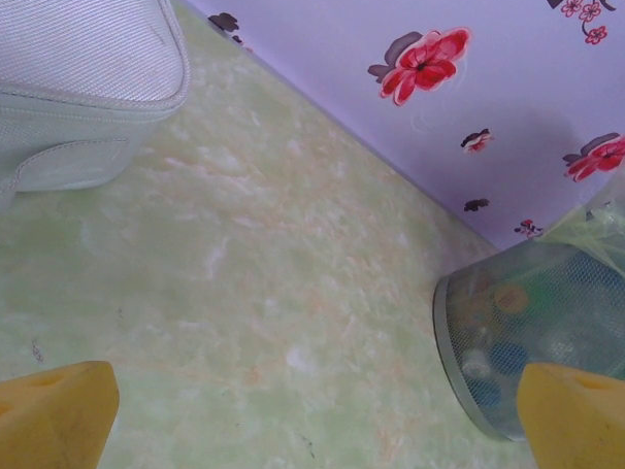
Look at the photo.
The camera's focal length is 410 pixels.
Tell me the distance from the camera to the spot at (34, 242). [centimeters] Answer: 22.0cm.
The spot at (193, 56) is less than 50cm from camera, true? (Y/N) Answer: Y.
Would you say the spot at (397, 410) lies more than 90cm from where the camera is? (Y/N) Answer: N.
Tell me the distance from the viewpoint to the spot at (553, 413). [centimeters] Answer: 8.1cm.
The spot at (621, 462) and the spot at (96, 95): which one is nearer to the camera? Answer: The spot at (621, 462).
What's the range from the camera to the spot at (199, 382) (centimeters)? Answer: 25.3cm.
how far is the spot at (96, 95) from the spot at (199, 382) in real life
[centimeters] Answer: 17.4cm.
